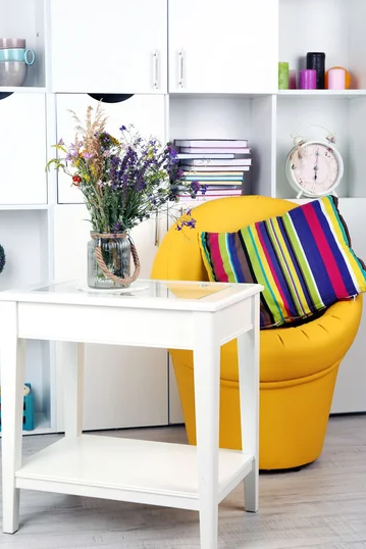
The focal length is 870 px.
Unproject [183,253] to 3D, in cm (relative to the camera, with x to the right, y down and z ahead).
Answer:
(0, -8, 318)

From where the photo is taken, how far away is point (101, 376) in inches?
136

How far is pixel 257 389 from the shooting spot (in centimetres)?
264

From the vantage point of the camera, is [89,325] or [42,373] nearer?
[89,325]

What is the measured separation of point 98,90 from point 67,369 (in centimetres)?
112

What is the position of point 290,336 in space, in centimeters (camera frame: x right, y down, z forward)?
(35, 20, 285)

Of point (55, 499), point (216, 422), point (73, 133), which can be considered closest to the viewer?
point (216, 422)

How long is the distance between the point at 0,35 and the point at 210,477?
2.10 meters

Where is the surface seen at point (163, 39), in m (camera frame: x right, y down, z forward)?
(-0.07, -0.91, 3.37)

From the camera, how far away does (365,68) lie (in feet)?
12.2

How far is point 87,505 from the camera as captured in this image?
274cm

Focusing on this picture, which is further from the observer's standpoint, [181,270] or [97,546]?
[181,270]

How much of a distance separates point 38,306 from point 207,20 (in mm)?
1544

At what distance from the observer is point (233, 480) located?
2483mm

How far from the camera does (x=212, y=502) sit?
2.30 m

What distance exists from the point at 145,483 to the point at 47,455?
0.39 meters

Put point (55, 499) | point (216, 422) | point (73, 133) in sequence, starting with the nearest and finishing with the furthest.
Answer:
point (216, 422), point (55, 499), point (73, 133)

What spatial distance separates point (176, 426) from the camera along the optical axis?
359cm

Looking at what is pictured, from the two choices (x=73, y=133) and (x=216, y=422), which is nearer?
(x=216, y=422)

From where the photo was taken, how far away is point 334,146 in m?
3.79

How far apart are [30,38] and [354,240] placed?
5.18ft

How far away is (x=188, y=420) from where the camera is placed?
3.11m

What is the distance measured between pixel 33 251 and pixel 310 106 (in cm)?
139
